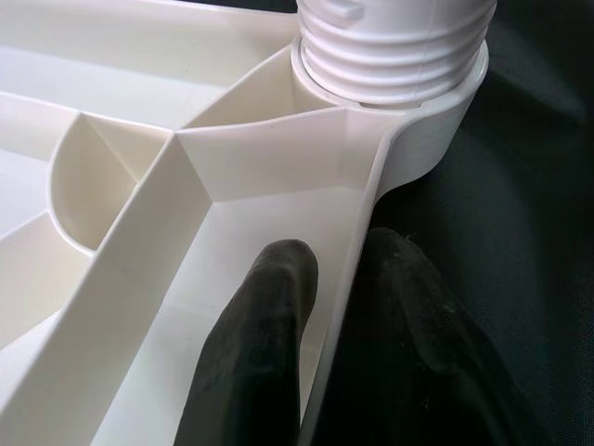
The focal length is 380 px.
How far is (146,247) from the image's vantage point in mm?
115

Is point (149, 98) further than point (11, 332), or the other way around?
point (149, 98)

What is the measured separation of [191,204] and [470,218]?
0.322 ft

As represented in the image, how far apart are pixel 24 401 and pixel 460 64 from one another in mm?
129

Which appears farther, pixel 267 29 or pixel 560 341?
pixel 267 29

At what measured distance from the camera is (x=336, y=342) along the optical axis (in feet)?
0.234

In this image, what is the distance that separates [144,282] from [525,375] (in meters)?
0.114

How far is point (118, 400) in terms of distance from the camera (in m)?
0.113

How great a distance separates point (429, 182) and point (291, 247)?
0.069 meters

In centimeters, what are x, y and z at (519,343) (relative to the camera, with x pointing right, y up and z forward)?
(6.2, -3.4, 10.6)

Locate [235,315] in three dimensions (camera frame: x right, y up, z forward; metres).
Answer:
(-0.011, -0.016, 0.066)

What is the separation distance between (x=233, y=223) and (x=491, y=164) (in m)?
0.099

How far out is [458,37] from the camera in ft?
0.281

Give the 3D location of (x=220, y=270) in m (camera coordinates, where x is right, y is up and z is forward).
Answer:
(-0.029, -0.017, 0.135)

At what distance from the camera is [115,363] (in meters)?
0.114

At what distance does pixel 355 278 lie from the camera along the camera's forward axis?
82 mm

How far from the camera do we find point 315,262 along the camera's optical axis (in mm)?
105

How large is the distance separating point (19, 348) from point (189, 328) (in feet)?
0.195

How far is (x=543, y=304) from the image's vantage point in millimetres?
111

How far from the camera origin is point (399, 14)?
80 millimetres
